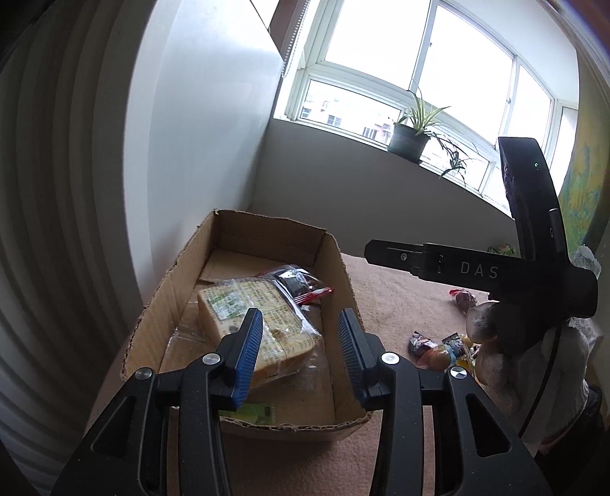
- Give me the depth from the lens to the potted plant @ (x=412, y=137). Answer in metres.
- 0.688 m
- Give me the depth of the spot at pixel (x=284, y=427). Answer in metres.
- 0.102 m
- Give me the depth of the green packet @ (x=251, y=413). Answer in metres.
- 0.148 m
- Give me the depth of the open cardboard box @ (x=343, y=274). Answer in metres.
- 0.254 m
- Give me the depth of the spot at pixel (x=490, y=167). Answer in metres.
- 1.360 m
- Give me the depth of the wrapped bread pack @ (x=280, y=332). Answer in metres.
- 0.184 m
